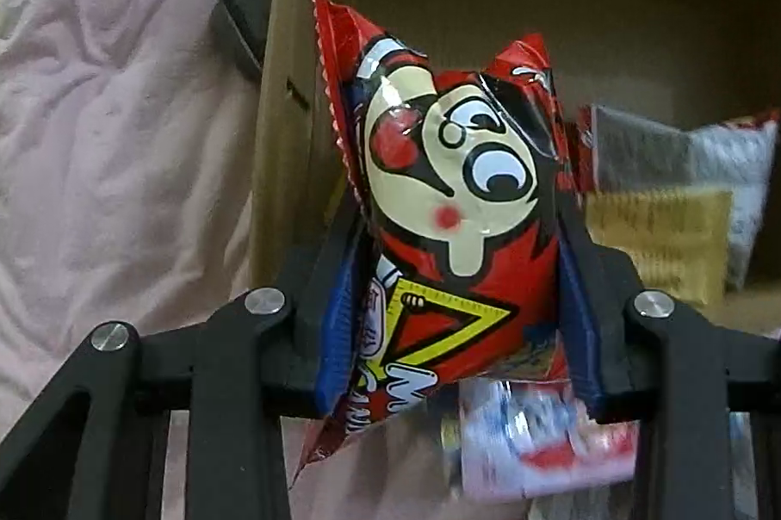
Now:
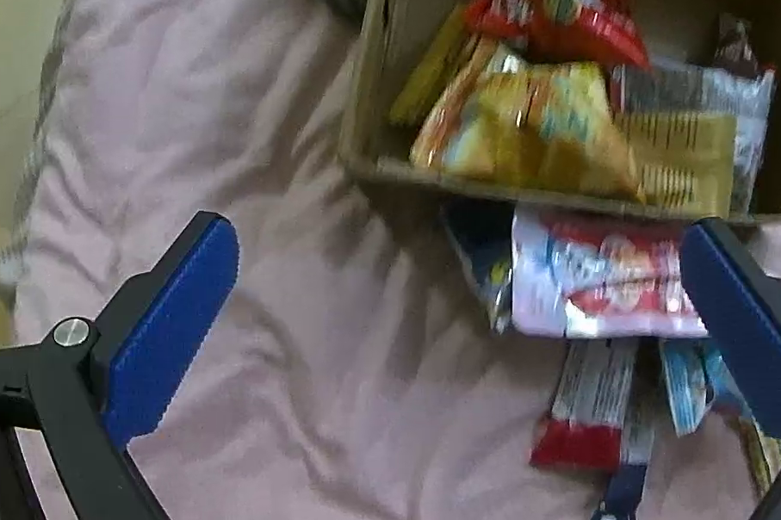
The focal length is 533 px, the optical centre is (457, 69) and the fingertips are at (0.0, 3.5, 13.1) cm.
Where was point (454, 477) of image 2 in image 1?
out of view
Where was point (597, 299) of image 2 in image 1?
[560, 453]
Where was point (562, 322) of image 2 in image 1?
[521, 483]
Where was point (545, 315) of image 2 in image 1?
[500, 481]
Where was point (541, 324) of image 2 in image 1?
[496, 490]
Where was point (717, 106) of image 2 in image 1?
[708, 176]
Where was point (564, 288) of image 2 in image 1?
[521, 450]
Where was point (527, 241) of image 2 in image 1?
[476, 403]
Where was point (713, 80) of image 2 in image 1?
[702, 143]
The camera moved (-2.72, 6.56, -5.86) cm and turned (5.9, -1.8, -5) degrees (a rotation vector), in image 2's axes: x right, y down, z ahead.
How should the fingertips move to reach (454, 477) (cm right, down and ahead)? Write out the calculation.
Match in image 1: out of view, so can't triangulate
Depth by eye ~ 19.2 cm
Right of the camera ~ -0.2 cm
Down from the camera ~ 18.8 cm
From the fingertips = (right, down, depth) - fingertips = (-0.2, 18.8, 19.2) - (0.0, 3.5, 13.1) = (-0.2, 15.3, 6.1) cm
Between the fingers? no
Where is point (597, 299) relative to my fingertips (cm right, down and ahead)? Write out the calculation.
Match in image 1: (560, 453)
Lens distortion: too large to triangulate
Depth by eye ~ 19.4 cm
Right of the camera ~ 5.6 cm
Down from the camera ~ 9.2 cm
From the fingertips = (right, down, depth) - fingertips = (5.6, 9.2, 19.4) - (0.0, 3.5, 13.1) = (5.6, 5.7, 6.3) cm
Between the fingers? no
